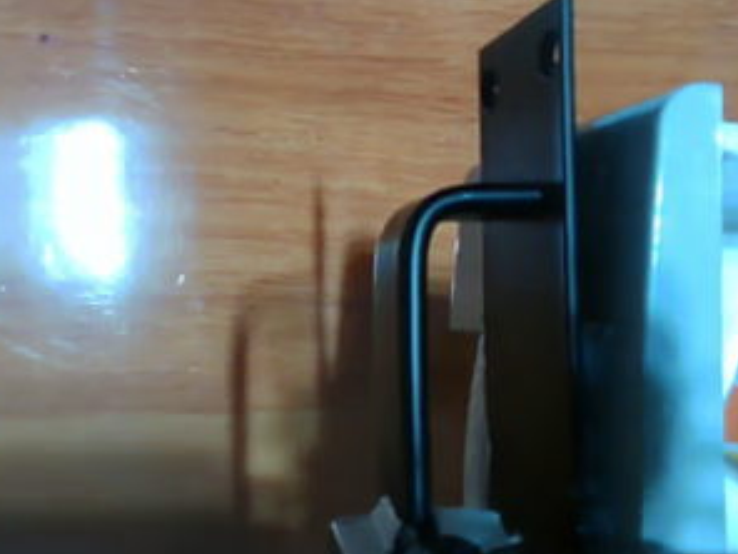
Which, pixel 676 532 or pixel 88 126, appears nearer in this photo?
pixel 676 532

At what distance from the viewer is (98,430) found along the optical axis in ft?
1.154

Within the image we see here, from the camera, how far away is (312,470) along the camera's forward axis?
0.373 meters

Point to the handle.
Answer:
(420, 375)

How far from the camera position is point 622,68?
411 millimetres

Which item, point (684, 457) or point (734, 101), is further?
point (734, 101)

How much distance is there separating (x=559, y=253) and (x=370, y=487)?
220 mm

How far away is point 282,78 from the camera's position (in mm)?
375

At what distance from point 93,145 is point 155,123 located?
0.022 meters

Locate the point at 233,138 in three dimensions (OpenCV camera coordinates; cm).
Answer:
(-4.4, -4.6, 36.9)

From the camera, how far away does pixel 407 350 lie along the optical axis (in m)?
0.167

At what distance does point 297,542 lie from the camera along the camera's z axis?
1.216 ft

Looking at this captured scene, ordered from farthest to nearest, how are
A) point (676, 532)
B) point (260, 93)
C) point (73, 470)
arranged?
point (260, 93) > point (73, 470) > point (676, 532)

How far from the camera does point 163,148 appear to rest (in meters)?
0.362

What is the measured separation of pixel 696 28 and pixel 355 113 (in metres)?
0.129

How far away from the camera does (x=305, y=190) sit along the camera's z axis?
0.376 meters

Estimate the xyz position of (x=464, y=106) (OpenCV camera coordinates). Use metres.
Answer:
(0.032, -0.058, 0.394)

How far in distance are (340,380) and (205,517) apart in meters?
0.063
